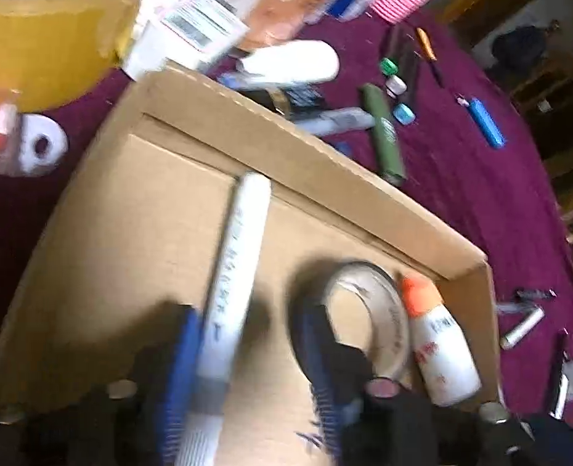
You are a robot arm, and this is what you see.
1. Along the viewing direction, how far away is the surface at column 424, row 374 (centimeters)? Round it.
18 centimeters
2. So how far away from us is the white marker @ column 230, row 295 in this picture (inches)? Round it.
5 inches
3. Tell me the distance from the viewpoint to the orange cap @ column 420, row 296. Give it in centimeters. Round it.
19 centimeters
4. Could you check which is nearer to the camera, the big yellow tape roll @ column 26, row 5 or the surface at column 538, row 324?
the big yellow tape roll @ column 26, row 5
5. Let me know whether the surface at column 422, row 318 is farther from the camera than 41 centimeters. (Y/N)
N
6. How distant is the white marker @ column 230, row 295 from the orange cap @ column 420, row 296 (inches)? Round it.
4 inches
